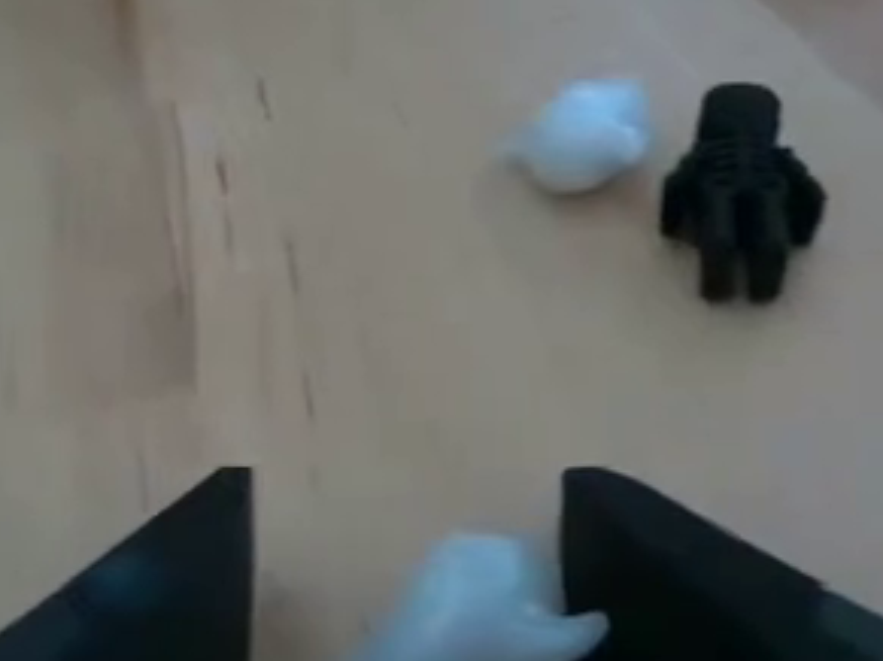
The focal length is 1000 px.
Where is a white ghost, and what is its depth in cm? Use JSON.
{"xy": [474, 635], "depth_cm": 9.3}
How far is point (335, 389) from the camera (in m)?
0.131
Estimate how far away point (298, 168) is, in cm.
16.4
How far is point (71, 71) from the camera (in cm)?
19.6
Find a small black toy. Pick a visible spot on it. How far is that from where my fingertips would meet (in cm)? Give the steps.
Where the fingertips would meet: pixel (405, 508), depth ≈ 10.9 cm
Small black toy: pixel (744, 198), depth ≈ 12.9 cm
Forward = object depth - fingertip depth = 12.9 - 10.9 = 2.0 cm
Right of the fingertips ≈ 4.6 cm
Down from the fingertips ≈ -3.7 cm
Straight-line distance = √(forward² + right² + down²) = √(2.0² + 4.6² + (-3.7)²) = 6.2 cm
